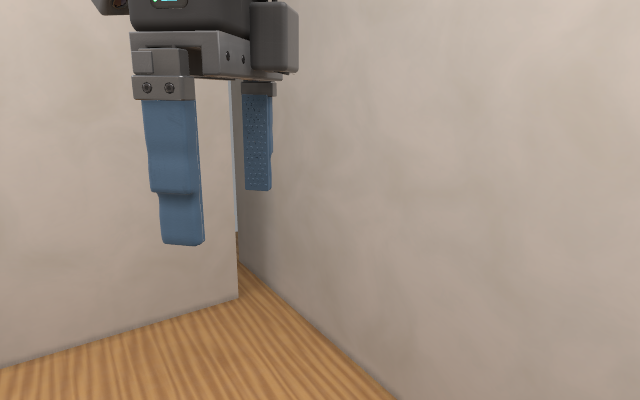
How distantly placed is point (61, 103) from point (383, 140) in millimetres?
1382

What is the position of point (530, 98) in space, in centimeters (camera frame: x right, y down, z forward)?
(54.7, -26.4, 102.9)

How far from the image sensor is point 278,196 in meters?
2.279

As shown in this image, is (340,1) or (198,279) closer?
(340,1)

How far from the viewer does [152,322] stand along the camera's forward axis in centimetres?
216.2

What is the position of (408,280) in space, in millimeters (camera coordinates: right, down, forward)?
(335, 305, 1499)

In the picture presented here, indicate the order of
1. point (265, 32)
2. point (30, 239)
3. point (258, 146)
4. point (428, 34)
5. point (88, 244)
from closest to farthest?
point (265, 32) < point (258, 146) < point (428, 34) < point (30, 239) < point (88, 244)

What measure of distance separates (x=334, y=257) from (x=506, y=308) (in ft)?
2.844

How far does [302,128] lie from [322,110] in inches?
7.73

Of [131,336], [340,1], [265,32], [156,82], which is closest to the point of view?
[156,82]

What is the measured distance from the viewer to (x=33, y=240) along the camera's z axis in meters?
1.762

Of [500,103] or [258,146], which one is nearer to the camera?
[258,146]

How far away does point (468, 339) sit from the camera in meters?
1.306

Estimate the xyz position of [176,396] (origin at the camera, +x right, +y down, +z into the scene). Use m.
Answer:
(-0.601, 0.823, 1.658)

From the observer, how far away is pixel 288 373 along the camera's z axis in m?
1.800

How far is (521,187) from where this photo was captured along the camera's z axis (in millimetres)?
1083

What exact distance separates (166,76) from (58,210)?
6.441 feet

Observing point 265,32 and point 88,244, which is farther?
point 88,244

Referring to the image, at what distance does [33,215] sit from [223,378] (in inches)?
43.44

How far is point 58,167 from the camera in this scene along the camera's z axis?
1752 millimetres

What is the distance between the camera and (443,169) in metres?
1.290

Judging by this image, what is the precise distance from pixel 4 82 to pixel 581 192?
2.046 metres

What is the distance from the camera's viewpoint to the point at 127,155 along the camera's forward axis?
6.229ft
